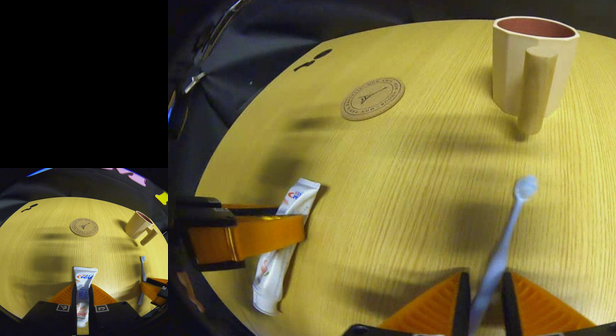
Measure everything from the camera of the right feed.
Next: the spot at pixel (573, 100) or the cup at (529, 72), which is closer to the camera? The cup at (529, 72).
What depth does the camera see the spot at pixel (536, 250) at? 4.9 inches.
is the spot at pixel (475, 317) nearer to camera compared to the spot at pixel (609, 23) Yes.
